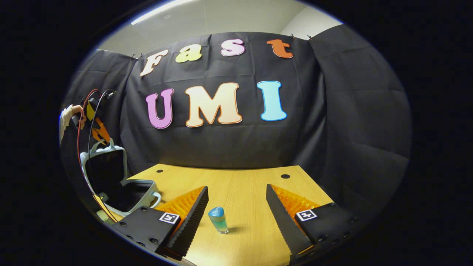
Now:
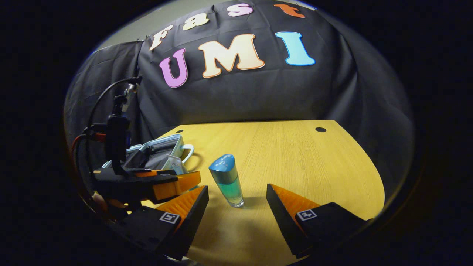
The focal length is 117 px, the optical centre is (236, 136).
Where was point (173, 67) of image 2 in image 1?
[159, 106]
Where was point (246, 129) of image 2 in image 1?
[222, 177]
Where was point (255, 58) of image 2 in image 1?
[235, 112]
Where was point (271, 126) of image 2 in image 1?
[243, 175]
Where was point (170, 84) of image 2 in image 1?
[154, 123]
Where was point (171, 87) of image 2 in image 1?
[155, 127]
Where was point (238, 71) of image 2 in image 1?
[218, 125]
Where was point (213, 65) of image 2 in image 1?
[197, 114]
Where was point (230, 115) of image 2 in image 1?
[207, 162]
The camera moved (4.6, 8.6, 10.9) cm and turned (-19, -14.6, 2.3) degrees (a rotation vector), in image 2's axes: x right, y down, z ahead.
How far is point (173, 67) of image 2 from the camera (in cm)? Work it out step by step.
In image 1: (159, 106)
Lens distortion: too large to triangulate
Depth ≈ 61.1 cm
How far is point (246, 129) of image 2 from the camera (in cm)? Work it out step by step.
In image 1: (222, 177)
Lens distortion: too large to triangulate
Depth ≈ 59.0 cm
